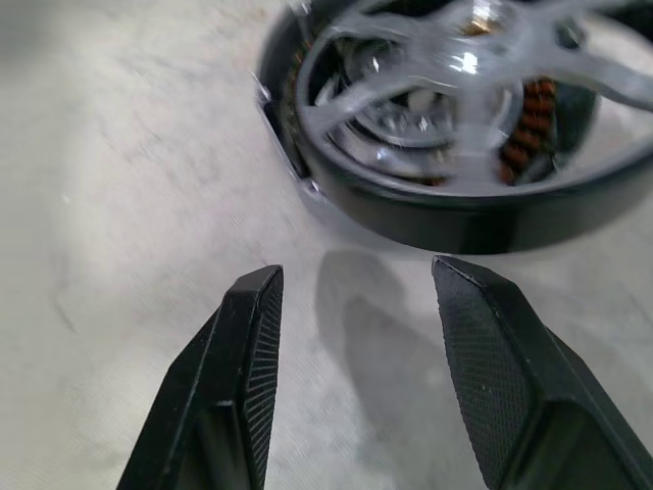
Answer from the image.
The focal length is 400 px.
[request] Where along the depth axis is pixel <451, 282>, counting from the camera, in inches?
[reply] About 3.6 inches from the camera.
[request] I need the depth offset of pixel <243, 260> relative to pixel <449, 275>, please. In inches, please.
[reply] Looks like 1.9 inches.
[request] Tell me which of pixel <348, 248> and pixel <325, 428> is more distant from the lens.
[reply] Pixel <348, 248> is the farther one.
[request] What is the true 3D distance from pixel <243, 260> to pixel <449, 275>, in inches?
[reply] It comes to 3.0 inches.
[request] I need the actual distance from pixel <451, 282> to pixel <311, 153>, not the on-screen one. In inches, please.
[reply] That's roughly 1.9 inches.
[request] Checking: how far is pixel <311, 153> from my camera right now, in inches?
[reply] The camera is 4.2 inches from pixel <311, 153>.
